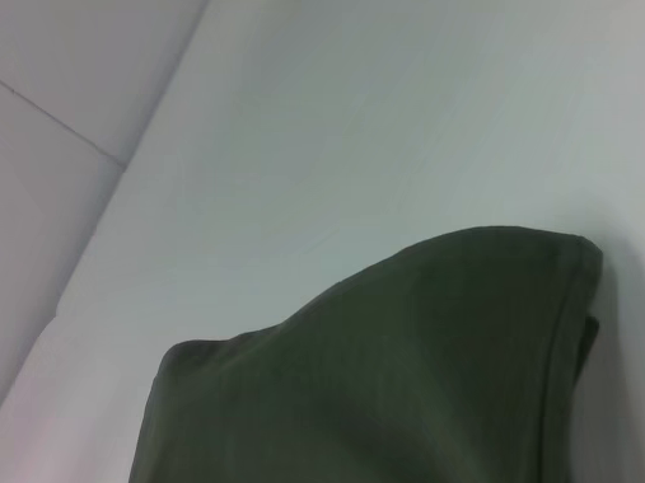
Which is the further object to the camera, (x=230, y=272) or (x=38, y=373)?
(x=38, y=373)

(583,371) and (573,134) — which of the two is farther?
(573,134)

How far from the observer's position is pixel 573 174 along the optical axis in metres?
0.307

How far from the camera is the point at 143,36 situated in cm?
105.0

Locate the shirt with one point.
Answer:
[378,412]

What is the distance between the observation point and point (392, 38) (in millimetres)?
535

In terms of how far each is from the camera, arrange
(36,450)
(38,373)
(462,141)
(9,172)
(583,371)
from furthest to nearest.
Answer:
(9,172), (38,373), (36,450), (462,141), (583,371)

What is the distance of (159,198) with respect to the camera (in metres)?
0.778

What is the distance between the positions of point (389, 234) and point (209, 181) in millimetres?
326

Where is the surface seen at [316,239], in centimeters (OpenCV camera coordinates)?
(-0.4, -0.1, 45.4)

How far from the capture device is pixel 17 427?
2.368 feet

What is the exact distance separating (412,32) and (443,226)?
20.6cm

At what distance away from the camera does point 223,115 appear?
0.767 m

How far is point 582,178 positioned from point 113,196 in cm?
73.3

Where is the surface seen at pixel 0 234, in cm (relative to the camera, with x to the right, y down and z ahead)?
(-35.3, -0.8, 86.6)

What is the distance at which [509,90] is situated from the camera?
0.379 m

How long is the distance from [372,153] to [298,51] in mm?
262

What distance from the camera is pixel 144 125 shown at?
1022 millimetres
